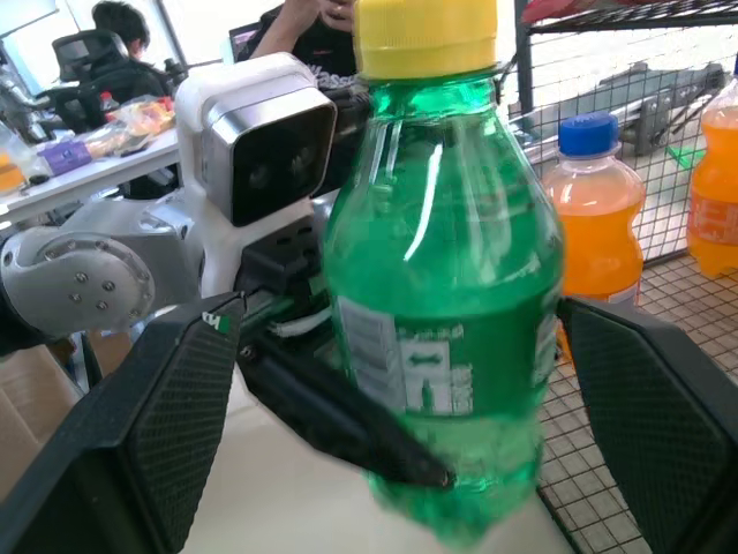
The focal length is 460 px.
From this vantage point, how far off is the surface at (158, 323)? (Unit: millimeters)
It's about 76 mm away.
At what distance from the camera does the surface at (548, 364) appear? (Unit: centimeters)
Estimated at 11.7 cm.
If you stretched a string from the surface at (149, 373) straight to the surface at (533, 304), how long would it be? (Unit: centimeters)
My estimate is 7.8 cm.
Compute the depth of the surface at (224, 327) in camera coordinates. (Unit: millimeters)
Somewhere near 89 mm.
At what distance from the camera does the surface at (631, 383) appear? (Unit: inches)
Its depth is about 2.9 in.
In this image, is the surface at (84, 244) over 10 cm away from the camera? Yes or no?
Yes.
